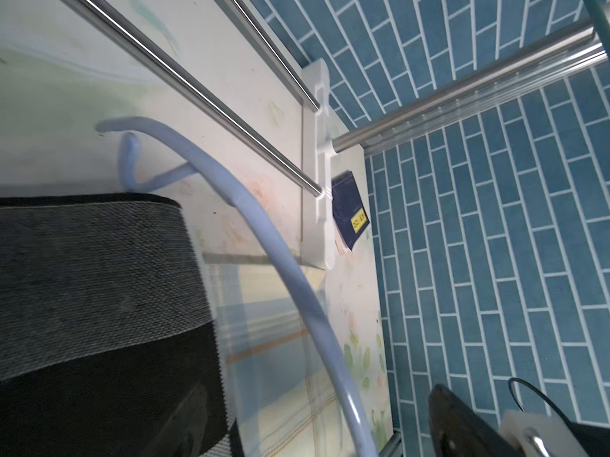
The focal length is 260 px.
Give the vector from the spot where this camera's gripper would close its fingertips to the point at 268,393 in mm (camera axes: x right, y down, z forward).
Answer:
(-43, 113, 180)

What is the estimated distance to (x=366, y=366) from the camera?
1.680ft

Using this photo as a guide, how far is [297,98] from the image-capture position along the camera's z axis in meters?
0.476

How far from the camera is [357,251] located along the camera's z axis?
1.919 ft

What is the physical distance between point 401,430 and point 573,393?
35.2cm

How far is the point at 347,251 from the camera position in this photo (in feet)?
1.753

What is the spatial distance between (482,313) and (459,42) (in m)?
0.527

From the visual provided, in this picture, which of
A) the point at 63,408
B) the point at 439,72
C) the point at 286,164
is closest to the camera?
the point at 63,408

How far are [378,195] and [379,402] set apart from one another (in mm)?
502

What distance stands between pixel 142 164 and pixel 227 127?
11.8cm

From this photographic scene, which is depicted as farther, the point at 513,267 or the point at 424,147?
the point at 424,147

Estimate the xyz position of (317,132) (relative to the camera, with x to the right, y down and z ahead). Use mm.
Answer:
(22, -153, 453)

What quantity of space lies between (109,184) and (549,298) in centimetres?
70.9

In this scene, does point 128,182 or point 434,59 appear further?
point 434,59

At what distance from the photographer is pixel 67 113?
0.638 ft

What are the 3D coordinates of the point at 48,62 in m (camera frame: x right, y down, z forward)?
(-0.176, -0.107, 0.193)

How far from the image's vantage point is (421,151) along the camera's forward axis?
707 millimetres

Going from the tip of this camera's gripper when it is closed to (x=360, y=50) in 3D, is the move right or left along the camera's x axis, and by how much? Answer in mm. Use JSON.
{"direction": "right", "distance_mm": 107}

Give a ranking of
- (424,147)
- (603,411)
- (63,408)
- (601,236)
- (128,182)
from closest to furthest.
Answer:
(63,408), (128,182), (603,411), (601,236), (424,147)

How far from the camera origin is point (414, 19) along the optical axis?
0.475m

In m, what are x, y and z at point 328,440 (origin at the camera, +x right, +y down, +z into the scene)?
(0.034, 0.283, 0.347)

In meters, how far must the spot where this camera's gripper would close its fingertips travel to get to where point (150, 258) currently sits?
0.130

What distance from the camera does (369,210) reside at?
768 millimetres

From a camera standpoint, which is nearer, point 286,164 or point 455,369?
point 286,164

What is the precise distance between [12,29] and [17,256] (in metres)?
0.148

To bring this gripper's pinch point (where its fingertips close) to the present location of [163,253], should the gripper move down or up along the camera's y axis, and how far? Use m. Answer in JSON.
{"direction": "up", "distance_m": 0.040}

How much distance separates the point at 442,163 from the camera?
2.180ft
